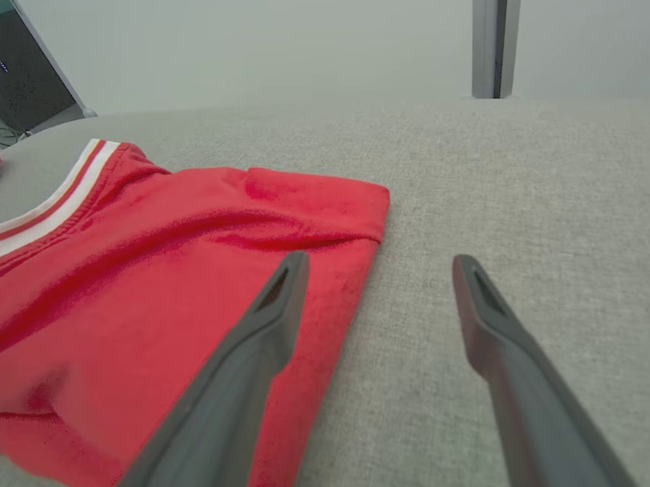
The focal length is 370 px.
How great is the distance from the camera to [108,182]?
24.7 cm

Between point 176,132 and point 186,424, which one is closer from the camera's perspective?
point 186,424

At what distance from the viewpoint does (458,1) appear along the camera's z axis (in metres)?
0.50

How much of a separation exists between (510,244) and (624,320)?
0.06 metres

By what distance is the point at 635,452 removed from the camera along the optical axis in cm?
9.5

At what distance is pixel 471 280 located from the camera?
0.09 metres

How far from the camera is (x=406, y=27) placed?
21.93 inches

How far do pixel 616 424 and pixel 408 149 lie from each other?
0.20 metres

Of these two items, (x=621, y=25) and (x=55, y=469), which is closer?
(x=55, y=469)

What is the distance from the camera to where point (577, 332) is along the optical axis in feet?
0.41

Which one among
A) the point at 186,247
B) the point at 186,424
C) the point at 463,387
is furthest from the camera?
the point at 186,247

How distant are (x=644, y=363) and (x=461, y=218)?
0.10 m

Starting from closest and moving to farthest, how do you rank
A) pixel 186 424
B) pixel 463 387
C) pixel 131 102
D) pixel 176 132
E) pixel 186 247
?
pixel 186 424
pixel 463 387
pixel 186 247
pixel 176 132
pixel 131 102

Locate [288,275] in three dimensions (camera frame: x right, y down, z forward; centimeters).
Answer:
(-0.9, 0.8, 9.6)

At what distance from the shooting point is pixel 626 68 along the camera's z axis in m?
0.45

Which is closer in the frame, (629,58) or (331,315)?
(331,315)

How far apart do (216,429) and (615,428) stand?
11.8 centimetres

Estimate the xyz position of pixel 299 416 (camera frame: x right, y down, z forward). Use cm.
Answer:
(-0.9, 5.8, 12.5)

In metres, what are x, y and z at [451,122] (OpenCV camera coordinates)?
(0.101, -0.098, 0.281)

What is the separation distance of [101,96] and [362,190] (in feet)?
3.22

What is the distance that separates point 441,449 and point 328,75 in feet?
2.18

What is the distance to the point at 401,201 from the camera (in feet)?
0.69

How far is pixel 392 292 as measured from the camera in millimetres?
162
